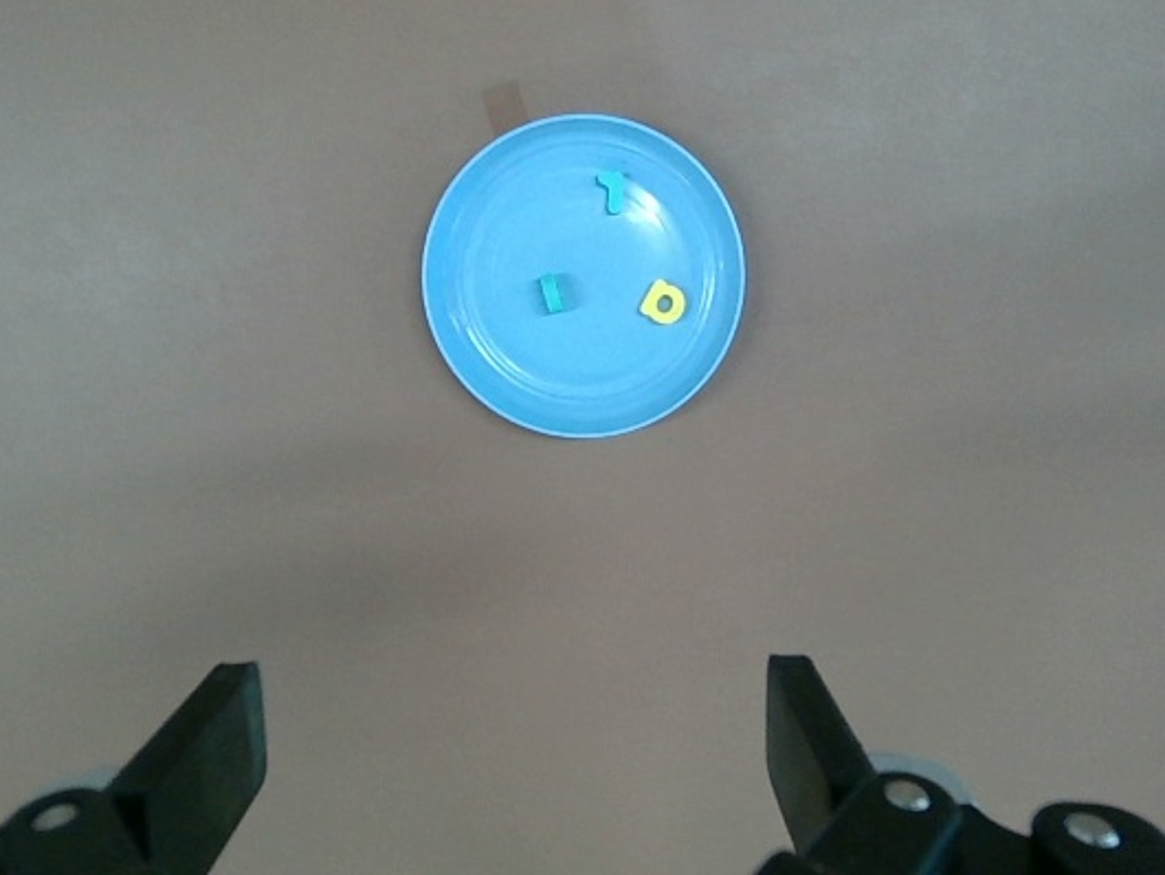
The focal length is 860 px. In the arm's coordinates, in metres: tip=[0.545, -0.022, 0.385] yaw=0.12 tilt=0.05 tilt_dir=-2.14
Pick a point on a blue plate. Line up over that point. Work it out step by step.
Blue plate: at (502, 337)
Going straight down, the gripper lands at: (579, 375)
Gap right in the image ~ -0.049 m
Gap up in the image ~ 0.025 m
Image right, in the arm's axes = (cos(yaw), sin(yaw)) = (cos(0.12), sin(0.12)) = (0.993, 0.120)
Image up, in the arm's axes = (-sin(yaw), cos(yaw)) = (-0.120, 0.993)
Move = gap right * image right + gap up * image up = -0.049 * (0.993, 0.120) + 0.025 * (-0.120, 0.993) = (-0.052, 0.019) m
Goal = tip + move = (0.545, -0.022) + (-0.052, 0.019) = (0.493, -0.003) m
Distance to move = sqrt((-0.052)**2 + 0.019**2) = 0.055 m
Lined up before moving (within 0.02 m)? 0.055 >= 0.02, so no
